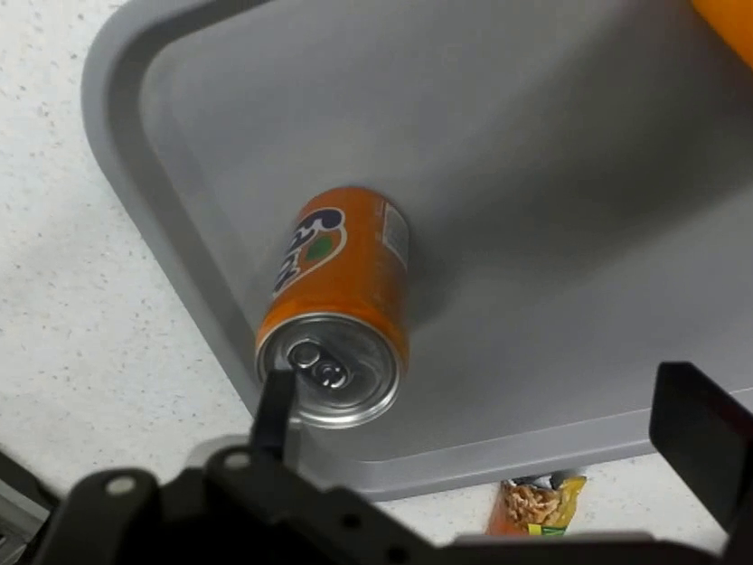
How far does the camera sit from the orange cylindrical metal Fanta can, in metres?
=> approximately 0.228 metres
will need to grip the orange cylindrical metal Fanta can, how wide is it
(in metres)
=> approximately 0.053 metres
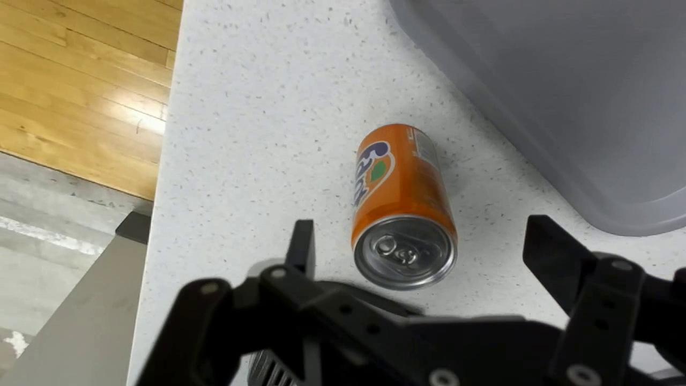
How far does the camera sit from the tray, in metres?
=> approximately 0.257 metres
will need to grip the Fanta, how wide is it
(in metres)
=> approximately 0.053 metres
